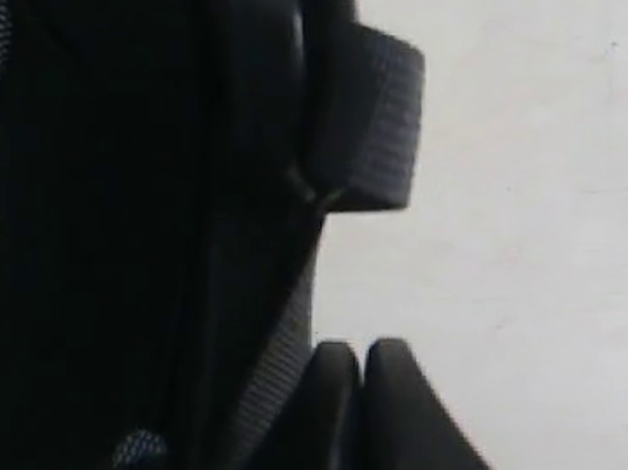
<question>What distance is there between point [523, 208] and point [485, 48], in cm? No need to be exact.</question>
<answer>~6 cm</answer>
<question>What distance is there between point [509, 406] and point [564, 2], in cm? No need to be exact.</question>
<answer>~15 cm</answer>
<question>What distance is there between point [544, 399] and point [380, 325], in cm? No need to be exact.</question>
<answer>~7 cm</answer>
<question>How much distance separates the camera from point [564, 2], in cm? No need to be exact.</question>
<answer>Estimated at 32 cm.</answer>
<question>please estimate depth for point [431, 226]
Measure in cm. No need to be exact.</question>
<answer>It's roughly 29 cm from the lens.</answer>
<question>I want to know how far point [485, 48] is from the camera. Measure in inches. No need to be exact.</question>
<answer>Approximately 12 in.</answer>
